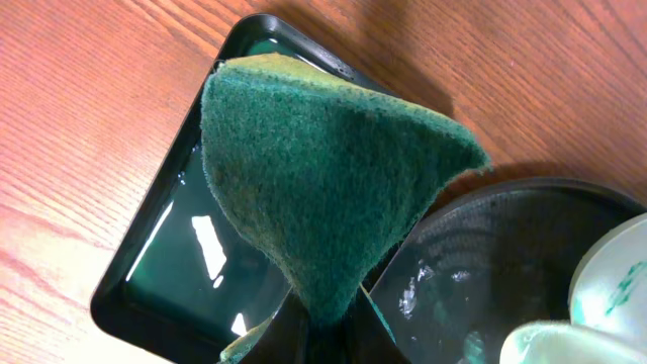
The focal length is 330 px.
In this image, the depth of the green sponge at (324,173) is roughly 0.081 metres.
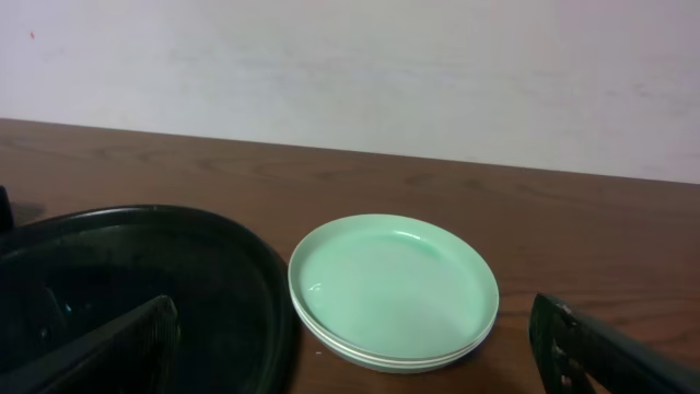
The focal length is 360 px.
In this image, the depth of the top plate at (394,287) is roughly 0.334 metres.
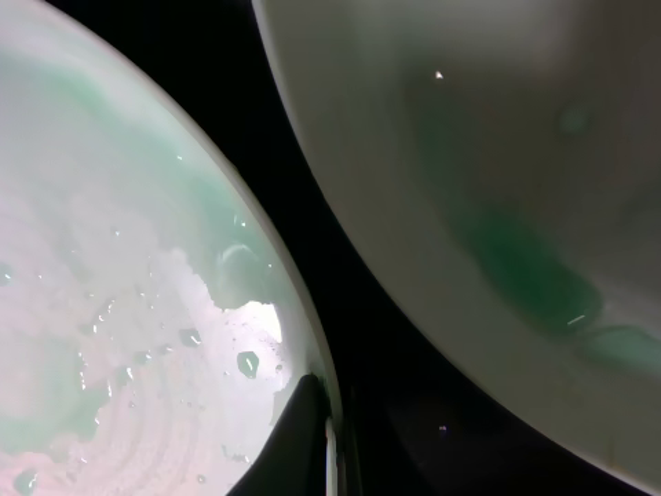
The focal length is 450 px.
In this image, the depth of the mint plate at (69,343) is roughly 0.108 metres.
